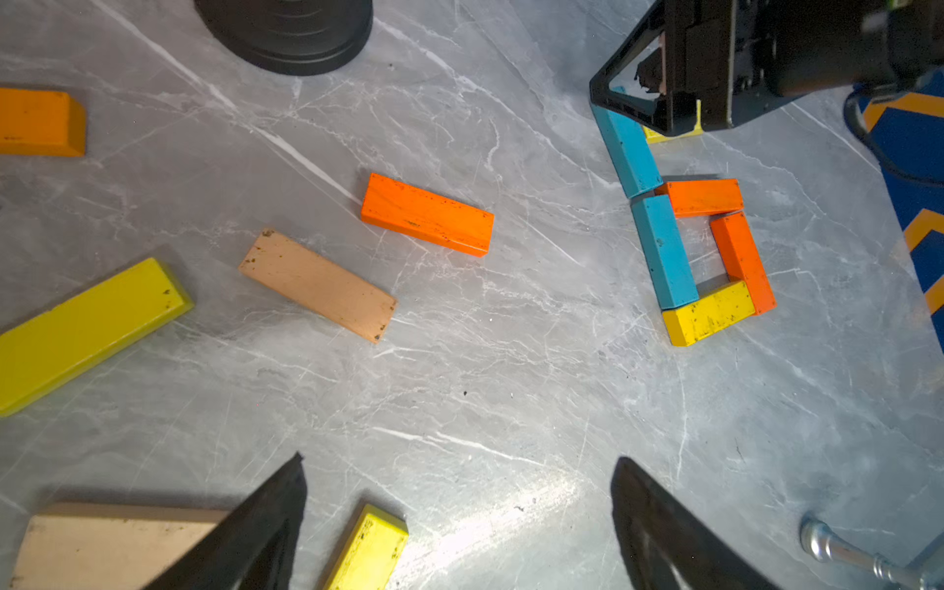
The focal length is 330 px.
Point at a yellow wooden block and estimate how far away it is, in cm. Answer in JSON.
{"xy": [725, 306], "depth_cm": 29.2}
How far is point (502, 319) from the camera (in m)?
0.244
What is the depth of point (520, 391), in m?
0.240
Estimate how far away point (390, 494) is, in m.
0.205
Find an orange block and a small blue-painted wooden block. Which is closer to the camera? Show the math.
Orange block: at (401, 207), depth ≈ 22.0 cm
Small blue-painted wooden block: at (657, 226), depth ≈ 28.2 cm
Comparison: 22.0 < 28.2
Closer to the camera: orange block
